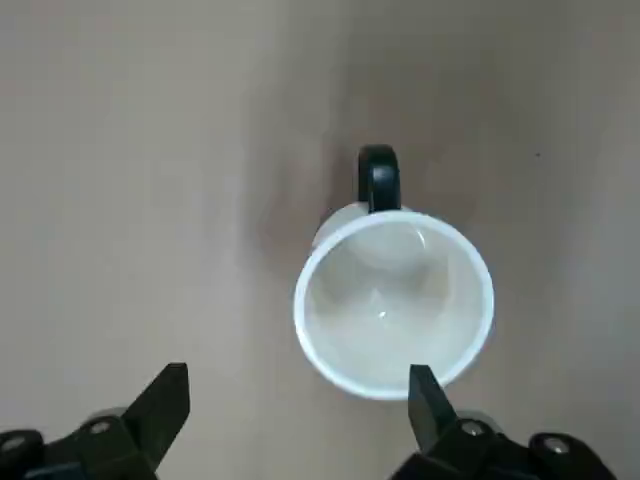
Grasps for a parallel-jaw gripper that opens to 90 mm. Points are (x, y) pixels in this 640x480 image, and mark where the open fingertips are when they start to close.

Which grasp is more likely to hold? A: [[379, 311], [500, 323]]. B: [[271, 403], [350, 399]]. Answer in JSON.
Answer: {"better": "A", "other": "misses"}

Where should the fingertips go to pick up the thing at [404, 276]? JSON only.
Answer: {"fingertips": [[427, 361], [440, 201]]}

